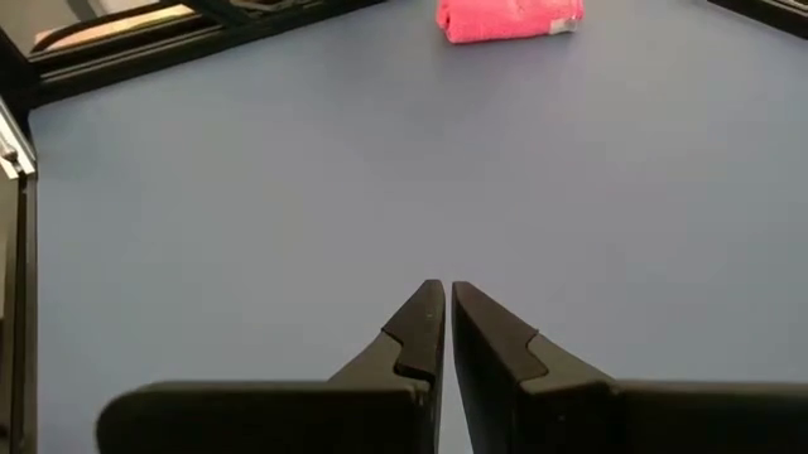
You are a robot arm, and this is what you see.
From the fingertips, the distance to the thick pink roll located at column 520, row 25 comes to 44.2 centimetres.
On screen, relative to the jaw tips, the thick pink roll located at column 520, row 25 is higher.
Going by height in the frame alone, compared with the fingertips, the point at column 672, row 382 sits lower.
